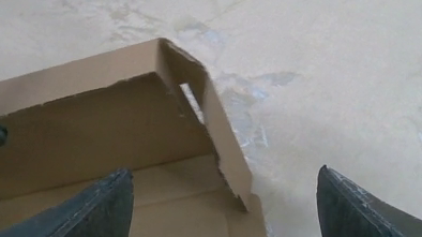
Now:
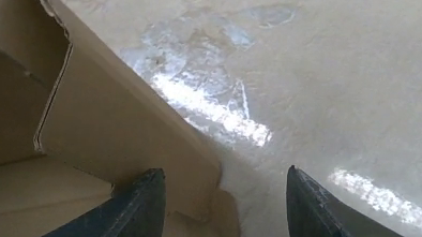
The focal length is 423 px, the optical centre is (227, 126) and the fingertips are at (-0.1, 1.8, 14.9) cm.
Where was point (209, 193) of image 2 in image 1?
[249, 194]
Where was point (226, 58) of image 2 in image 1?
[249, 107]
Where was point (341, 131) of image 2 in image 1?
[330, 153]
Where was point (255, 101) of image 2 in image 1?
[271, 135]
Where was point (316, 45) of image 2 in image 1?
[311, 98]
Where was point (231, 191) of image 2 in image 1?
[258, 194]
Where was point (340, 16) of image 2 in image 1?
[326, 80]
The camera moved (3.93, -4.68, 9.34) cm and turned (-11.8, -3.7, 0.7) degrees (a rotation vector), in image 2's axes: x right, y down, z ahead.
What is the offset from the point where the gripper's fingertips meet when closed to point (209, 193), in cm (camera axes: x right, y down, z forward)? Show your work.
In image 1: (249, 194)
Lens distortion: small
Without the rotation = (249, 194) rotated by (11.8, 3.7, -0.7) degrees = (276, 106)
Shift in y = 106 - 193 = -87 px
Pixels from centre = 106 - 126 = -20 px
Depth = (focal length · move down - pixels from centre · move ahead) / shift = (423 · (-4.68) - (-20) · 9.34) / (-87) = (-1979.64 - (-186.8)) / (-87) = -1792.84 / (-87) = 20.6 cm
Right of the camera = (x - centre x) · depth / focal length = (209 - 227) · 20.6 / 423 = -0.9 cm
Down from the camera = (y - centre y) · depth / focal length = (193 - 126) · 20.6 / 423 = 3.3 cm
From the fingertips = (right, down, depth) - fingertips = (-0.9, 3.3, 20.6) - (-0.1, 1.8, 14.9) = (-0.8, 1.5, 5.7) cm
Would the fingertips close on that exact spot? no
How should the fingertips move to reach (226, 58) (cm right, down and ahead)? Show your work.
In image 1: (249, 107)
Lens distortion: small
Without the rotation = (249, 107) rotated by (11.8, 3.7, -0.7) degrees = (277, 17)
Shift in x = 277 - 226 = 51 px
Pixels from centre = 277 - 227 = 50 px
Depth = (focal length · move right - pixels from centre · move ahead) / shift = (423 · 3.93 - 50 · 9.34) / 51 = (1662.39 - 467) / 51 = 1195.39 / 51 = 23.4 cm
Right of the camera = (x - centre x) · depth / focal length = (226 - 227) · 23.4 / 423 = -0.1 cm
Down from the camera = (y - centre y) · depth / focal length = (58 - 126) · 23.4 / 423 = -3.8 cm
From the fingertips = (right, down, depth) - fingertips = (-0.1, -3.8, 23.4) - (-0.1, 1.8, 14.9) = (0.0, -5.6, 8.5) cm
Would the fingertips close on that exact spot? no
